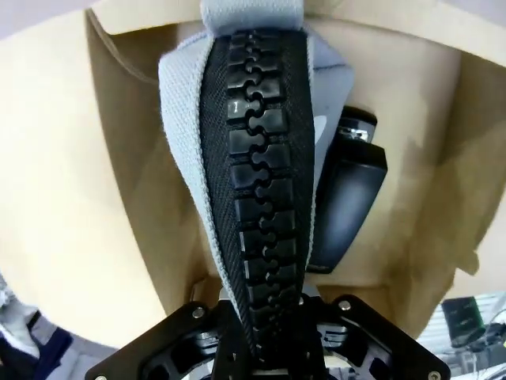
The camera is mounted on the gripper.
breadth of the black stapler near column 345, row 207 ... 0.032 metres
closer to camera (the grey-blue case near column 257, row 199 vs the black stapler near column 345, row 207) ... The grey-blue case
